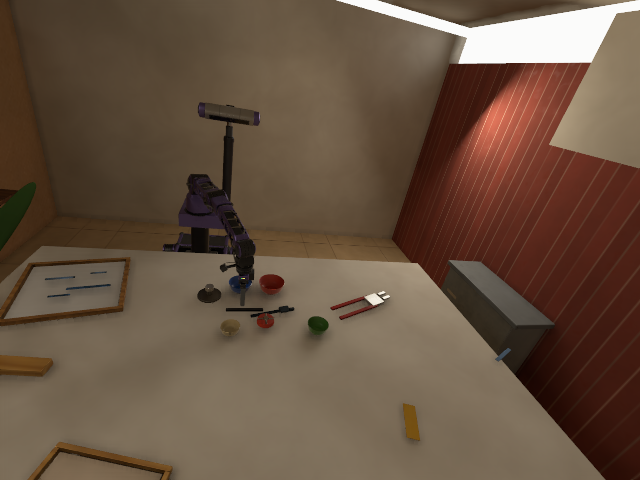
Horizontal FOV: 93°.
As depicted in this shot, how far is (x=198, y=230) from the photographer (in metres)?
1.811

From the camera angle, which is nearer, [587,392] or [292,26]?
[587,392]

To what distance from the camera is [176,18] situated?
2.559 meters

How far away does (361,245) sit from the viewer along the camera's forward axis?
3.807m

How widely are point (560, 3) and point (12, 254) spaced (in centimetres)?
450.7

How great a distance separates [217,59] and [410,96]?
196.5 centimetres

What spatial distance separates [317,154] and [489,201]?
1770mm

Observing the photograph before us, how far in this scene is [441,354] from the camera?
1334 mm

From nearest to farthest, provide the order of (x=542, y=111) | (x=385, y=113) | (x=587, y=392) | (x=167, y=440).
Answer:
(x=167, y=440) < (x=587, y=392) < (x=542, y=111) < (x=385, y=113)

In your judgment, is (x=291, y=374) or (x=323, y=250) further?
(x=323, y=250)

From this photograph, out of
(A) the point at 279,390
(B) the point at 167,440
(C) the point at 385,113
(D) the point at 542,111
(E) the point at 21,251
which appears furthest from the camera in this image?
(C) the point at 385,113

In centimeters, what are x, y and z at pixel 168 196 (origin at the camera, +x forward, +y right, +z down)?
(325.6, -161.6, -46.4)

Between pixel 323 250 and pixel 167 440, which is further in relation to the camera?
pixel 323 250

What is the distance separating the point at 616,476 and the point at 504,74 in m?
2.766

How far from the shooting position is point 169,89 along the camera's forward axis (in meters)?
2.792

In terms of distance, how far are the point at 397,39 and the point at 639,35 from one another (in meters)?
1.849

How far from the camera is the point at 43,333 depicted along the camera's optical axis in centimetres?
106.7

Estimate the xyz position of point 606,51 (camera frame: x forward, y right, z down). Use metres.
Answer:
(1.804, 1.693, -1.114)

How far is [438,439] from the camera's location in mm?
992

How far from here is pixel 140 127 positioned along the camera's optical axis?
289.1cm

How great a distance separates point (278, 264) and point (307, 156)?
194.7 centimetres

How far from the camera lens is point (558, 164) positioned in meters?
2.035

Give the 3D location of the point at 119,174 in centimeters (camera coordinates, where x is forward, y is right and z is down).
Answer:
(305.2, -200.5, -65.5)
